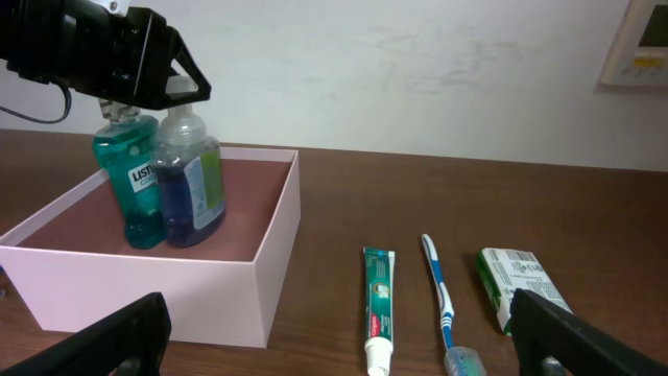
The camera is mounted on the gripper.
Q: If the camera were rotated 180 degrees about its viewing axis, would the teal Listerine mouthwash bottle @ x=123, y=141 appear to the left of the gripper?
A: no
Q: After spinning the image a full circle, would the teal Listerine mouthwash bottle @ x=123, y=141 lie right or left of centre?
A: left
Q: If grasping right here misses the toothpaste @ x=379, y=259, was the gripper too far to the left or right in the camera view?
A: left
